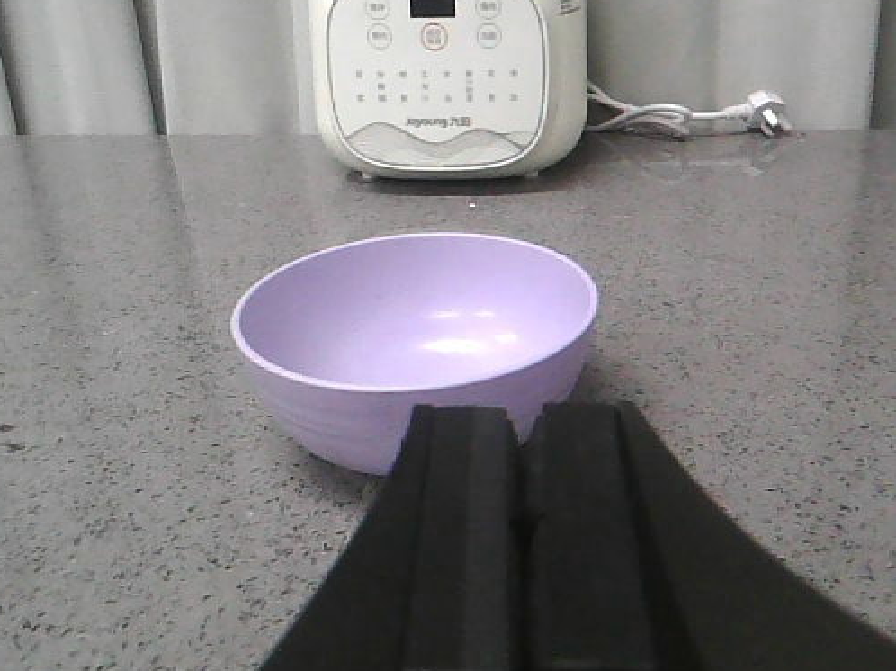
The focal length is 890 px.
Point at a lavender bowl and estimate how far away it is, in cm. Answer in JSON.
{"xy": [369, 330], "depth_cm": 37.9}
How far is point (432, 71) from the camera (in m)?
0.60
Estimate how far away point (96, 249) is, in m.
0.56
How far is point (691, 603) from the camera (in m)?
0.07
